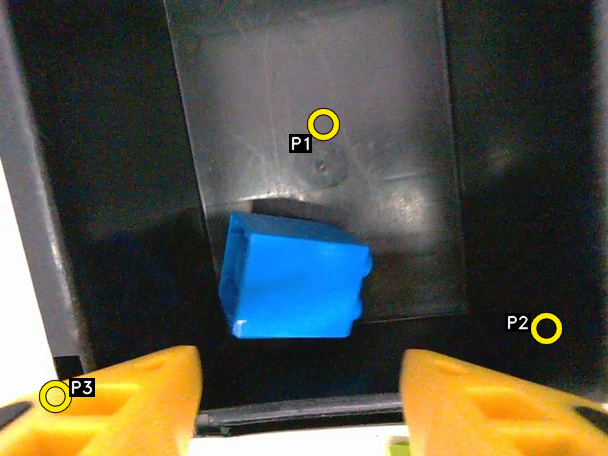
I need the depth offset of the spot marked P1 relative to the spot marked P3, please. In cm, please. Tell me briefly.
About 7.4 cm.

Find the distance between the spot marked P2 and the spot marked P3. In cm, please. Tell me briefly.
Approximately 10.5 cm.

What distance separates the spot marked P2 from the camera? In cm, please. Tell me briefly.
It's 8.7 cm away.

